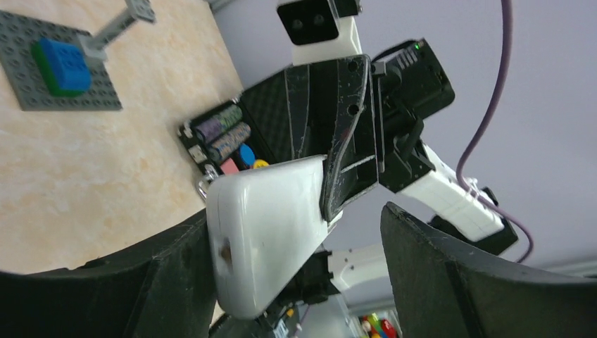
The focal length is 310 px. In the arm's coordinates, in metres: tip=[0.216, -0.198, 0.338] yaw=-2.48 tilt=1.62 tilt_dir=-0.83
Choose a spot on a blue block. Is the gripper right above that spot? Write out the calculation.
Blue block: at (63, 54)
Where the gripper would land: (300, 209)
Error right in the image ≈ -0.126 m
Error up in the image ≈ 0.267 m
Image right, in the arm's axes = (cos(yaw), sin(yaw)) = (cos(-2.48), sin(-2.48)) = (-0.789, -0.614)
Image up, in the arm's axes = (-sin(yaw), cos(yaw)) = (0.614, -0.789)
Move = error right · image right + error up · image up = -0.126 · (-0.789, -0.614) + 0.267 · (0.614, -0.789) = (0.263, -0.133) m
Target = tip + move = (0.216, -0.198) + (0.263, -0.133) = (0.479, -0.331) m
Length of the move = √(0.263² + (-0.133)²) = 0.295 m
Lined up (within 0.02 m)? 0.295 ≥ 0.02, so no
